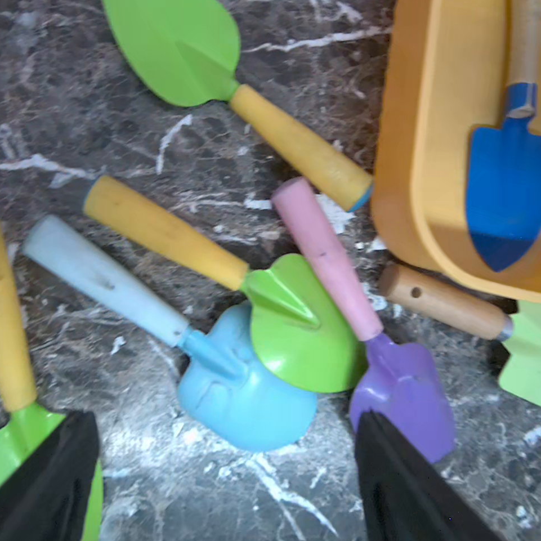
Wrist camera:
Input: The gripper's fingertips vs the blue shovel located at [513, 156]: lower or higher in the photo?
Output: lower
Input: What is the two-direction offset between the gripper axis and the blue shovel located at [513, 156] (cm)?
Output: right: 20.6 / up: 0.3
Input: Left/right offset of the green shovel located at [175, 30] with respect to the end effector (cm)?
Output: left: 3.1
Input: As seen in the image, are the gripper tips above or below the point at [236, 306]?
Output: below
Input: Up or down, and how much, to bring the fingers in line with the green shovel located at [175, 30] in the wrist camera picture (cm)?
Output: up: 7.9
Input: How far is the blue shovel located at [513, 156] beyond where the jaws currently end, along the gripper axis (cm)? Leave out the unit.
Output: 19.5
